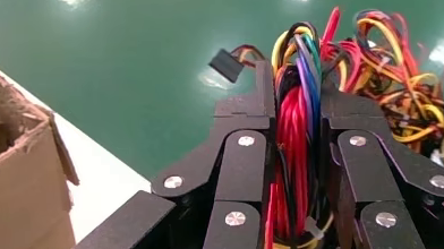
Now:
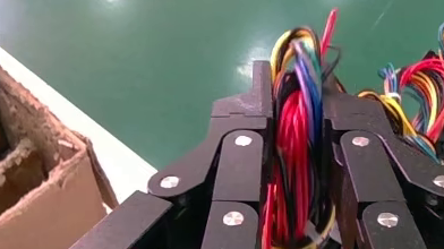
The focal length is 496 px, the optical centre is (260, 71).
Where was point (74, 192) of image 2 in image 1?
[37, 157]
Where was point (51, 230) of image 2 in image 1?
[16, 192]
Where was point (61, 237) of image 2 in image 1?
[25, 199]
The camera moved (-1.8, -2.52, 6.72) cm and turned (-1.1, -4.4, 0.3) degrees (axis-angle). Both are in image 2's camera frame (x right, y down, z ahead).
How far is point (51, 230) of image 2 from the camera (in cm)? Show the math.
Same point in image 1: (16, 192)
Lens distortion: small
With the camera's turn undone = (16, 192) rotated by (1.1, 4.4, -0.3) degrees = (63, 179)
Parallax in y = 179 - 230 = -51 px
Pixels from centre = 179 - 71 = 108 px
Depth = (focal length * move down - pixels from centre * move ahead) / parallax = (496 * (-2.52) - 108 * 6.72) / (-51) = (-1249.92 - 725.76) / (-51) = -1975.68 / (-51) = 38.7 cm
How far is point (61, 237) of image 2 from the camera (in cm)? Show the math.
Same point in image 1: (25, 199)
Lens distortion: small
With the camera's turn undone = (25, 199) rotated by (1.1, 4.4, -0.3) degrees = (72, 186)
Parallax in y = 186 - 237 = -51 px
Pixels from centre = 186 - 71 = 115 px
Depth = (focal length * move down - pixels from centre * move ahead) / parallax = (496 * (-2.52) - 115 * 6.72) / (-51) = (-1249.92 - 772.8) / (-51) = -2022.72 / (-51) = 39.7 cm
